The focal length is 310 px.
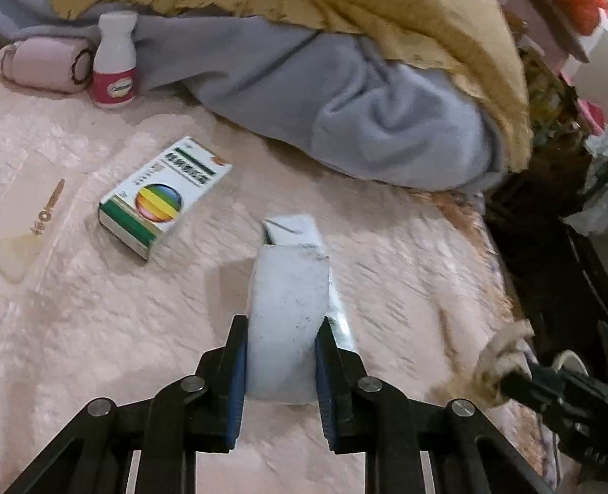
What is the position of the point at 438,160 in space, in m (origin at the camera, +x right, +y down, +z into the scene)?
(0.132, -0.084, 0.277)

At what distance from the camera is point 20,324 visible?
0.12m

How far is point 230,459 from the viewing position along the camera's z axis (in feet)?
0.47

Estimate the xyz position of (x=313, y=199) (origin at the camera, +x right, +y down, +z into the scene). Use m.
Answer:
(0.010, -0.045, 0.295)

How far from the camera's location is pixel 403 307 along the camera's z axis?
25.8 centimetres

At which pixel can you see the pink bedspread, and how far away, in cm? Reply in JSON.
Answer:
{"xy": [32, 352], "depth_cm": 12.0}

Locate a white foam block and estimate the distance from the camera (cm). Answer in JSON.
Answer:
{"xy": [288, 322], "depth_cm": 11.0}

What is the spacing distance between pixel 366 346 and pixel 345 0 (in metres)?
0.32

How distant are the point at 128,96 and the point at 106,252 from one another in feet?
0.65

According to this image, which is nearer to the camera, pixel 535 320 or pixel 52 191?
pixel 52 191

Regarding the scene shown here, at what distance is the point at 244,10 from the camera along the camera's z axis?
0.23 m

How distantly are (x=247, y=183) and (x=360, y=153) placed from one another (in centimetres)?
10.4

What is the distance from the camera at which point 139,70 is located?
10.51 inches

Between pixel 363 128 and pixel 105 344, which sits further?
pixel 363 128

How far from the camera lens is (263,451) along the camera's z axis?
15.4cm

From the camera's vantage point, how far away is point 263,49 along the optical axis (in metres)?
0.25

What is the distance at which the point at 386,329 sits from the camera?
237 mm

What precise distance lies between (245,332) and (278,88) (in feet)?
0.79

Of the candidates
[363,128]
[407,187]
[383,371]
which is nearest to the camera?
[383,371]
